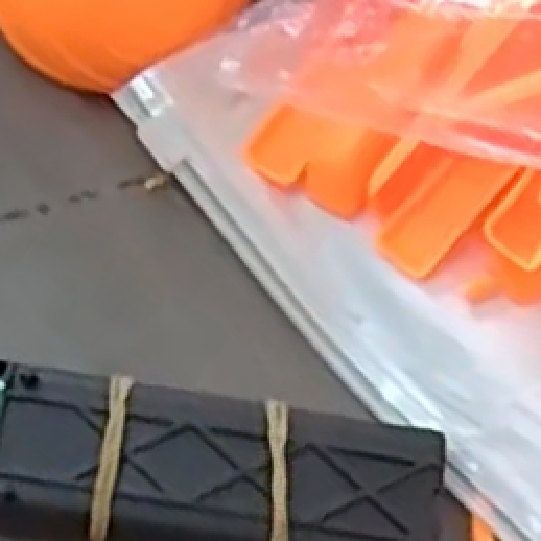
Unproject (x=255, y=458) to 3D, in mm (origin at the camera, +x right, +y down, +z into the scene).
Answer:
(-3, 38, 275)

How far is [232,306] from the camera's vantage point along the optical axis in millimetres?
310

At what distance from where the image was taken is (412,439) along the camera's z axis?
27.9cm

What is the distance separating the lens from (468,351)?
0.30m

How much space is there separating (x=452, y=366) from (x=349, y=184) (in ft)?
0.15

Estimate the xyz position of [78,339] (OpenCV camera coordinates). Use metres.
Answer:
(-0.044, 0.016, 0.306)

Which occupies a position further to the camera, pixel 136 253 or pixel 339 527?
pixel 136 253

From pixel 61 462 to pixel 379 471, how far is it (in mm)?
63

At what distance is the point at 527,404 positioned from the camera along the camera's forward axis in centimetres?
29.3

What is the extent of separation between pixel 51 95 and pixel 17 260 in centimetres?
4.2

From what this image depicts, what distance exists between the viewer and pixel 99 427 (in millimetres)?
274

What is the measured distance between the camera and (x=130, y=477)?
0.27 metres

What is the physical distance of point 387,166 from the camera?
30.6 centimetres

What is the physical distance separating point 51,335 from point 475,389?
9.5 centimetres

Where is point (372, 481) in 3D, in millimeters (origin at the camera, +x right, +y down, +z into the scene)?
(20, 42, 275)

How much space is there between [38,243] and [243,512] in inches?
3.23

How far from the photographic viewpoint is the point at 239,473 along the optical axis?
0.899ft

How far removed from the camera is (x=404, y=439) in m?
0.28

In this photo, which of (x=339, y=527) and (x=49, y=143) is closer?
(x=339, y=527)

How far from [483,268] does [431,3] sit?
60 millimetres
